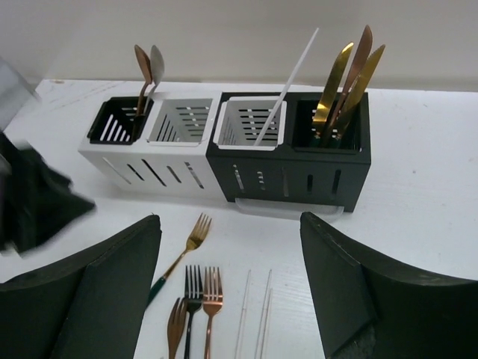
Q1. To drag a selection box from the center of the white stick seen at (308, 48) to the center of the dark fork seen at (193, 287) in top-origin pixel coordinates, would the y displacement be positive or negative?
A1. positive

Q2. Gripper's leading side when heading for the white stick seen at (308, 48), camera view: right or left?
A2. right

Q3. To wedge a folded napkin into the gap between the white stick seen at (308, 48) and the dark fork seen at (193, 287), which side of the dark fork seen at (193, 287) should it go against, from the camera's view: right or left?
A3. right

